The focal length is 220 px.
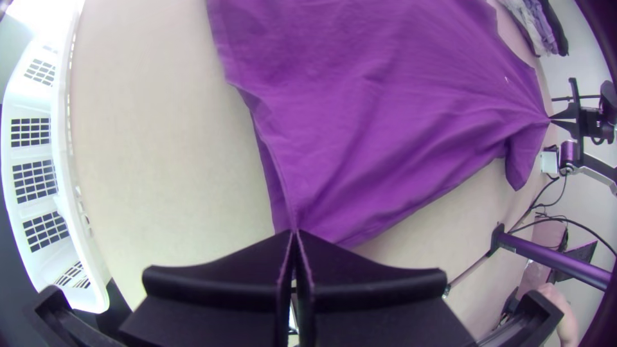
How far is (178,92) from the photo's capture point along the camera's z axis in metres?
0.196

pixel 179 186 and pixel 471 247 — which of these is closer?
pixel 179 186

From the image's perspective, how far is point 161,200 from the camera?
20.3 cm

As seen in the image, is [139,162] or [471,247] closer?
[139,162]

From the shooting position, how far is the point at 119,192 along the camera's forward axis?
0.195 meters

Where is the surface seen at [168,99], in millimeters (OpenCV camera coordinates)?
(-130, -81, 195)

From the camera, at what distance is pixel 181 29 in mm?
188

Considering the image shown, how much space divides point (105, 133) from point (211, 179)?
15.2cm

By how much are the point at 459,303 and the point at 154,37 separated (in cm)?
62.2

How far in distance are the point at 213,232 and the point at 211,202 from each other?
1.27 inches

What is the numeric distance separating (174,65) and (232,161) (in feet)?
0.418

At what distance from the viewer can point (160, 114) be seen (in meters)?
0.195

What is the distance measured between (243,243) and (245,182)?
0.063 meters

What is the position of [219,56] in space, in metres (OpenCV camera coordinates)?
(-0.076, -0.125, 0.196)

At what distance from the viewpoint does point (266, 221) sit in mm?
217

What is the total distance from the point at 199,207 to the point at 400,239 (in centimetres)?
22.9

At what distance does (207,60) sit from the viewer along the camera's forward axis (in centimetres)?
19.6

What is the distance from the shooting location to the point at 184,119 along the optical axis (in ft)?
0.654

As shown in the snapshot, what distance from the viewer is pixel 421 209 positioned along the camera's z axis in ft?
0.782

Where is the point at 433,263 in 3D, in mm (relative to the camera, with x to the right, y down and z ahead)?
(198, 121, 249)
